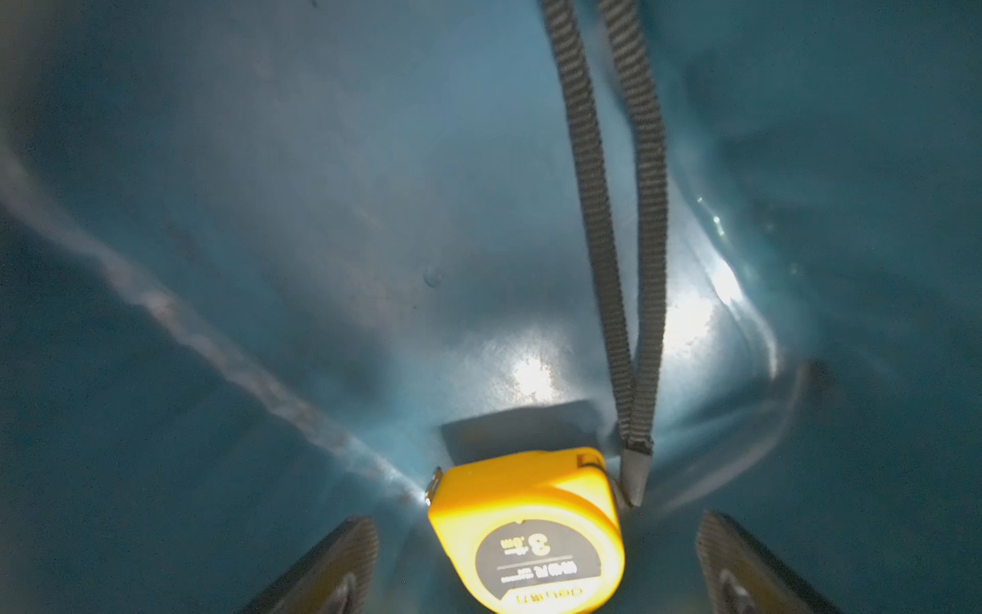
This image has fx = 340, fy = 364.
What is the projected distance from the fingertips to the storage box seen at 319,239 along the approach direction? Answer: 1.5 in
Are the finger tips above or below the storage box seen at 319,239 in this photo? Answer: Below
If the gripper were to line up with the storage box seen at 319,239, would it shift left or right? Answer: Left
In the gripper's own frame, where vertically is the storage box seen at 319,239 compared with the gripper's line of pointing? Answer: Up 2.5 in
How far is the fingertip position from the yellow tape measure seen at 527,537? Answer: 0.5 in
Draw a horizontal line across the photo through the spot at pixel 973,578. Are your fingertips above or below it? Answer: Above
